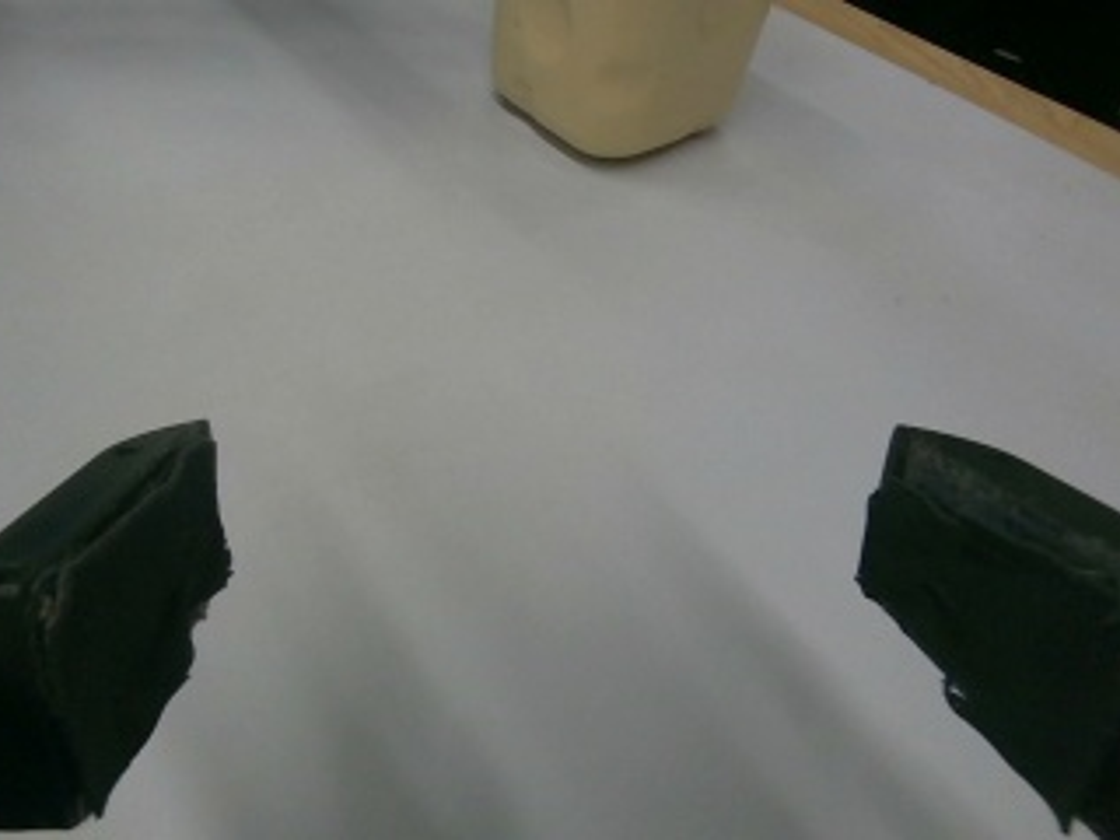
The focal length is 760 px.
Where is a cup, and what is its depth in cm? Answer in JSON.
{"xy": [624, 61], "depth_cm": 26.1}
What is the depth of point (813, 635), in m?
0.177
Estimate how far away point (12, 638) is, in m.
0.059
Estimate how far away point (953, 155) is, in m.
0.325
